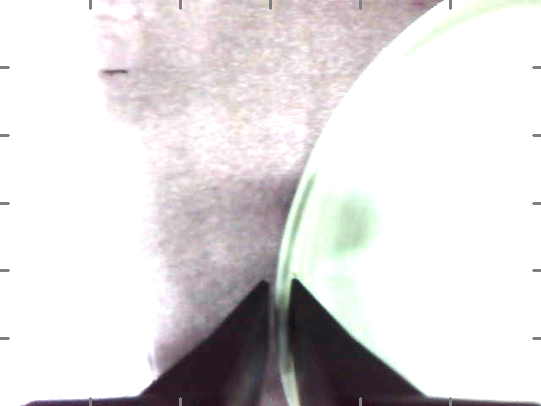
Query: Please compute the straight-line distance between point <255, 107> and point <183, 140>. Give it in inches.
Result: 1.3
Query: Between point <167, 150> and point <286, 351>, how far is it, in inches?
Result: 3.4
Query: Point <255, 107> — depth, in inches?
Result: 6.2
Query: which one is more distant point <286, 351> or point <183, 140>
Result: point <183, 140>
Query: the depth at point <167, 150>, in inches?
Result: 5.9
